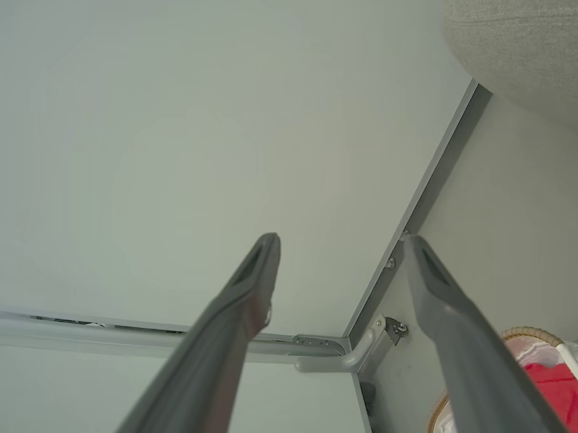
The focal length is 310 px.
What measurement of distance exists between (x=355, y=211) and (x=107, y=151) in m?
0.54

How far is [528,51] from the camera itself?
0.21m

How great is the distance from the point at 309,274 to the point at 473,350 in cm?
78.9

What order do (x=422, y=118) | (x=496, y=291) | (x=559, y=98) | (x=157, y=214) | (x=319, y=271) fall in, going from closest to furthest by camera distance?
(x=559, y=98)
(x=496, y=291)
(x=422, y=118)
(x=157, y=214)
(x=319, y=271)

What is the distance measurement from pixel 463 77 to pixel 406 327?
1.967ft

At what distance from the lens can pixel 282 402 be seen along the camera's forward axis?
0.74 m

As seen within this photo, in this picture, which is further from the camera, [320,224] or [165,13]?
[320,224]

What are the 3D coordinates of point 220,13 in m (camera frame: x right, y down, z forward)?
(-0.116, -0.347, 0.544)

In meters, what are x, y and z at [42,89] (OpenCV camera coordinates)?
(-0.427, -0.220, 0.580)

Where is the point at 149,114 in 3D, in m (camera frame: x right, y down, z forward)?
(-0.259, -0.192, 0.618)

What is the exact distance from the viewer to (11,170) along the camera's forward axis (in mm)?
644

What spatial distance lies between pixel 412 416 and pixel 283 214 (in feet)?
1.85

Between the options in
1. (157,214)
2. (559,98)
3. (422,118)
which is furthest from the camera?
(157,214)

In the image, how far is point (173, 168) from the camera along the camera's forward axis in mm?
674

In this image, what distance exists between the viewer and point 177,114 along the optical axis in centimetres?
62.1

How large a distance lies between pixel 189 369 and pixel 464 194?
73.6 cm

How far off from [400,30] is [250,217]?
496mm

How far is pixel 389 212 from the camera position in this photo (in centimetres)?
75.5

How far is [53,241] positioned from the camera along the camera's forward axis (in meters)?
0.73

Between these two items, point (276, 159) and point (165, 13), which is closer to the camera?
point (165, 13)

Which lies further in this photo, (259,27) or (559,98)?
(259,27)

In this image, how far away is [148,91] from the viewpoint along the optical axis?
0.60m

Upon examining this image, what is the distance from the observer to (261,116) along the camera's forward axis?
2.072 feet
